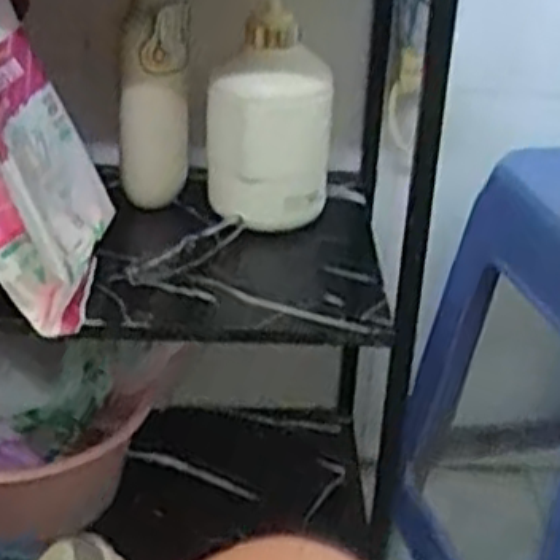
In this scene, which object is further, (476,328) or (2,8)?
(476,328)

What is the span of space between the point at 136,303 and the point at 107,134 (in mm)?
175

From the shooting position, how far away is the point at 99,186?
31.33 inches

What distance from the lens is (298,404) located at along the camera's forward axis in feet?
3.568

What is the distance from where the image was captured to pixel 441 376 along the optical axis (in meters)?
1.002

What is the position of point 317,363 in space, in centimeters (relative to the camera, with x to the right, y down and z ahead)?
(3.9, 8.8, 106.5)

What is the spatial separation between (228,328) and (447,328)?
0.272 metres

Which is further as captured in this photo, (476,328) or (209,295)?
(476,328)

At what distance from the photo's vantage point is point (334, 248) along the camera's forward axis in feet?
2.765

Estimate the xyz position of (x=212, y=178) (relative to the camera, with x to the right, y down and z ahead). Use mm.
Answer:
(-59, -88, 869)

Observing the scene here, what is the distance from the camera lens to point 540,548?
1078 mm

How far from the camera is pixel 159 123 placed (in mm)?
823

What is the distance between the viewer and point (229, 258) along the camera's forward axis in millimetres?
818

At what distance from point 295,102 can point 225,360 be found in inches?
16.51

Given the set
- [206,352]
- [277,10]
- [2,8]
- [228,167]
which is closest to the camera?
[2,8]

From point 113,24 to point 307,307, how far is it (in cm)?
26.9

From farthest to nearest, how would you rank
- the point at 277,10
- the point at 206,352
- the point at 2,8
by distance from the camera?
the point at 206,352
the point at 277,10
the point at 2,8

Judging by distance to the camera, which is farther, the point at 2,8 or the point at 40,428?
the point at 40,428

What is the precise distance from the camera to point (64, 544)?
785 mm

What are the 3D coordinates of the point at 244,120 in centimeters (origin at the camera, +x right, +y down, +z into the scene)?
(-2.9, -12.8, 79.8)

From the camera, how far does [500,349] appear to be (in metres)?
0.906

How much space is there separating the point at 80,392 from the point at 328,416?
311 millimetres

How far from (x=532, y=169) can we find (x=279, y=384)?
1.566 ft
